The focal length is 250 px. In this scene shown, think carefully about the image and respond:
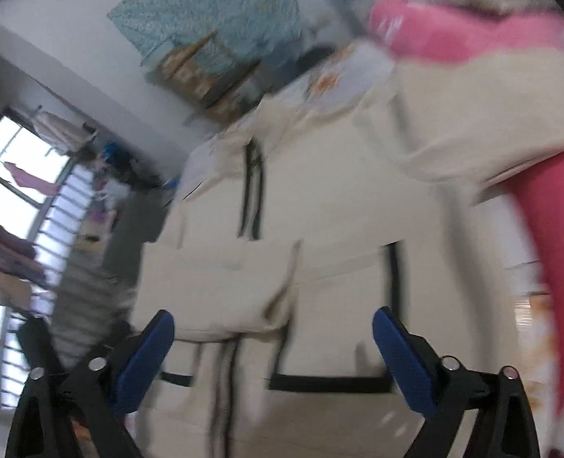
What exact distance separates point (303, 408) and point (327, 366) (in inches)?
1.74

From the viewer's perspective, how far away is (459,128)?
186mm

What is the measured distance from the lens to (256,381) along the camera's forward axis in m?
0.208

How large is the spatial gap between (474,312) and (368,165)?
18.7 cm

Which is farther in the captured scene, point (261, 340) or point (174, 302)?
point (174, 302)

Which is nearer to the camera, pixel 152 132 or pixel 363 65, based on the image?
pixel 363 65

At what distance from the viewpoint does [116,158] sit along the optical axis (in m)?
1.677

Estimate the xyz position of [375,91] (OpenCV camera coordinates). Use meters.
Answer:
(0.145, -0.213, 0.325)

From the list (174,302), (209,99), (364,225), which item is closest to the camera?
(364,225)

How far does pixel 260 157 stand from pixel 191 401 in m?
0.383

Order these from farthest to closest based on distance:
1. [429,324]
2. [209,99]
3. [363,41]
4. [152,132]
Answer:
[152,132], [209,99], [363,41], [429,324]

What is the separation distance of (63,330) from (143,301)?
7.530 ft

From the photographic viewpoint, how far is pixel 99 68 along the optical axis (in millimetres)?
1110

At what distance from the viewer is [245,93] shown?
1742 millimetres

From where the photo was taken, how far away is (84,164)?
2.047m

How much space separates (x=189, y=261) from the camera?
0.382m

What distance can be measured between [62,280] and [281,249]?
256.1 centimetres

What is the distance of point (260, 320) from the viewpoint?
0.237 m

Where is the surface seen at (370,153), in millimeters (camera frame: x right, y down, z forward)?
(102, -88, 268)

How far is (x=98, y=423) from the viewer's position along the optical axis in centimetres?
3.4

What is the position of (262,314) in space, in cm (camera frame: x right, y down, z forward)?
(-1.9, 8.4, 23.9)

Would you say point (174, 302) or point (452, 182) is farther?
point (174, 302)

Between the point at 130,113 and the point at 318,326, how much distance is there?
177.2cm
